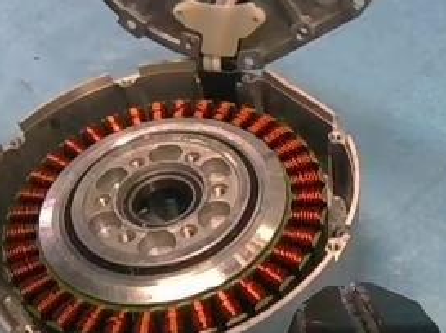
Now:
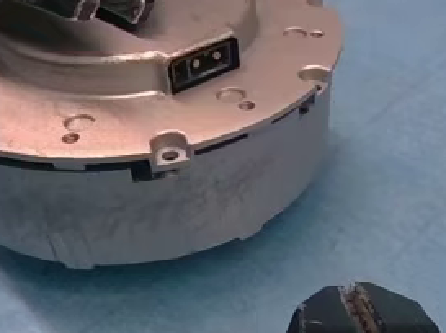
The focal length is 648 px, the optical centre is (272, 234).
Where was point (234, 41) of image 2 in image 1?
moved
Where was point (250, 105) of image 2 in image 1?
moved
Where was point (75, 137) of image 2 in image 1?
moved
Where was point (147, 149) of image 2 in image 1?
moved
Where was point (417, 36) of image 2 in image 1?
out of view
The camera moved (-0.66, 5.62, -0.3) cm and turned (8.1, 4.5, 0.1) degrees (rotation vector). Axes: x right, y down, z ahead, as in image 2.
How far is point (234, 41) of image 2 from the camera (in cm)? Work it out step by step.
Match in image 1: it moved, so can't triangulate
Depth ≈ 13.7 cm
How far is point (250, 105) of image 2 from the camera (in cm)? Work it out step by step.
Match in image 1: it moved, so can't triangulate
Depth ≈ 13.0 cm
